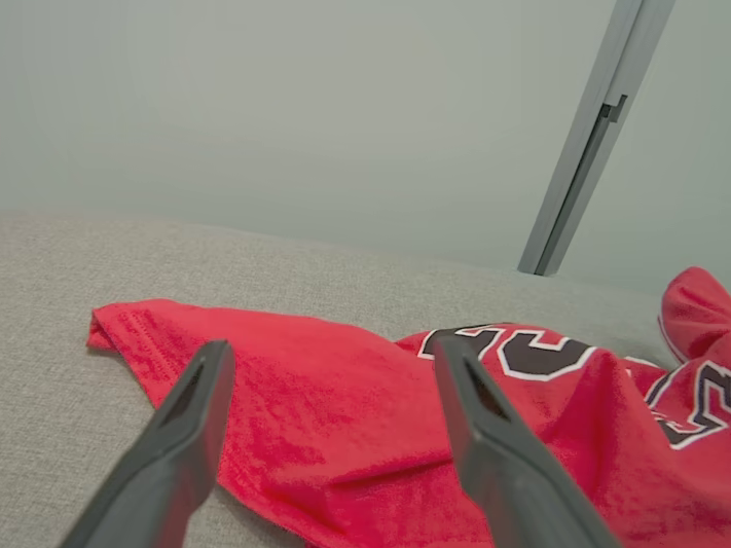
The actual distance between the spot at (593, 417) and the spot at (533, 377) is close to 28 mm.
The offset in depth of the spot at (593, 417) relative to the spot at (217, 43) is -419 mm.
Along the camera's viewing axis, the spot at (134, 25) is 599 mm out.
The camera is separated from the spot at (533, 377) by 213 mm.
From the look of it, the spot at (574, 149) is 691 mm from the camera.
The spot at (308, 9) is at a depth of 599 mm.
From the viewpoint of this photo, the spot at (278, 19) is 603 mm away.
